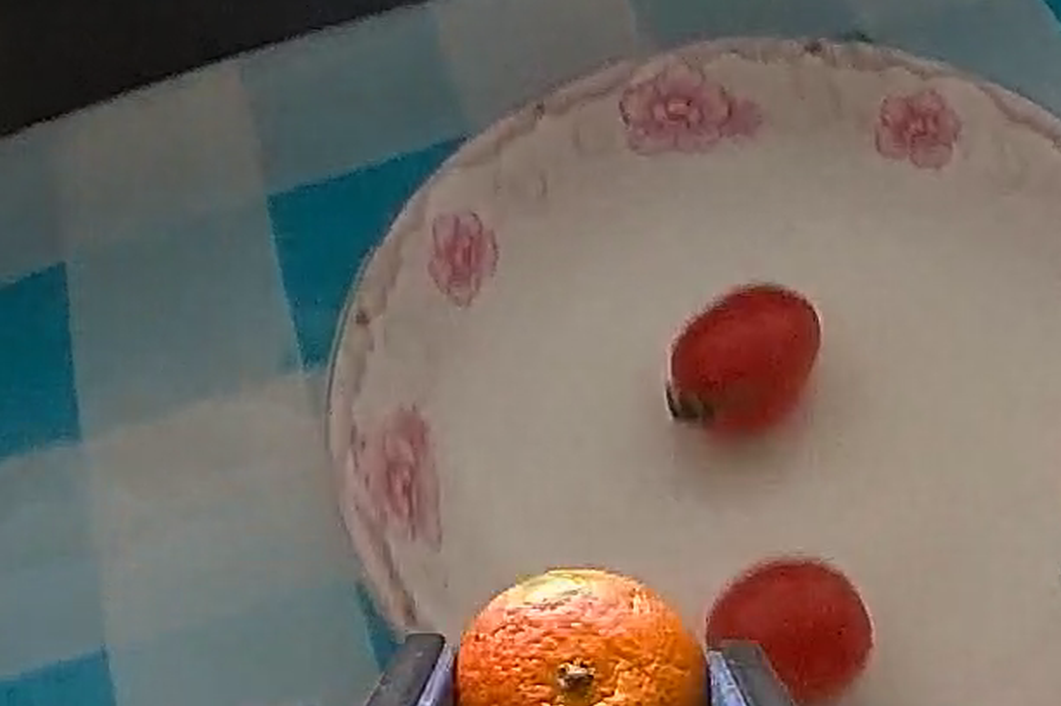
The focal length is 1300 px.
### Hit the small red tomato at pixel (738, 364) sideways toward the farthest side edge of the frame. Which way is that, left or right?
left

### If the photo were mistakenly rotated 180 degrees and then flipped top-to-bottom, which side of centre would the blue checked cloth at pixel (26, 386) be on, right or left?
right

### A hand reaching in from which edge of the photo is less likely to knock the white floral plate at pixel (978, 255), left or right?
left

